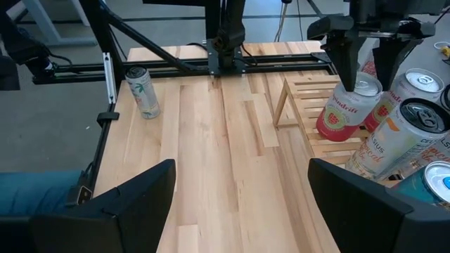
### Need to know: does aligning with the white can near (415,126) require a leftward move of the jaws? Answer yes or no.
No.

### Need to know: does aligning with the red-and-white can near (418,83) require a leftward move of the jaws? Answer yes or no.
No.

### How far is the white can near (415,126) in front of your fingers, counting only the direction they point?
0.144m.

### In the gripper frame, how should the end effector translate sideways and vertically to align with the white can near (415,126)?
0.208m to the right; 0.033m down.

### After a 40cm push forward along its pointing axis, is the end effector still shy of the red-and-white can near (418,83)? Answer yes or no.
No.

